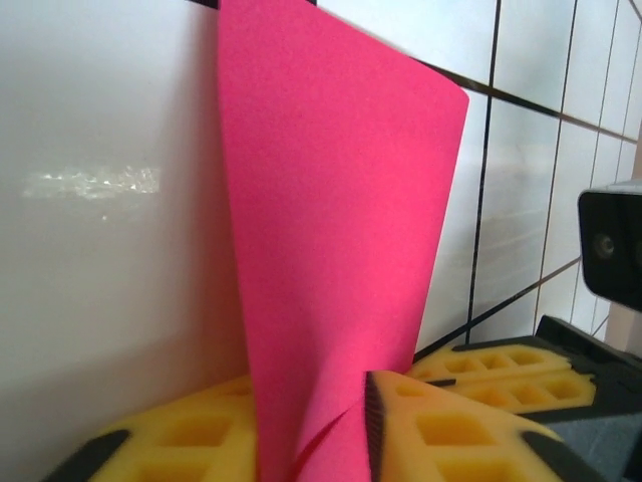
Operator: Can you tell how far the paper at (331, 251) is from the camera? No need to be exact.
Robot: 10 centimeters from the camera.
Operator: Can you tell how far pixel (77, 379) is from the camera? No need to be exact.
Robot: 7 centimeters from the camera.
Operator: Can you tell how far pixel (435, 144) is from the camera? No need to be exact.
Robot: 13 centimeters from the camera.
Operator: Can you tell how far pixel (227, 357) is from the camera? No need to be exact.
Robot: 9 centimeters from the camera.
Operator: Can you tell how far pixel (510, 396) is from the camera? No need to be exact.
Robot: 12 centimeters from the camera.
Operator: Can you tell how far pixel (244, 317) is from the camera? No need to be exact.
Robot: 8 centimeters from the camera.
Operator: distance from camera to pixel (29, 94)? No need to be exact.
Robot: Approximately 6 centimeters.
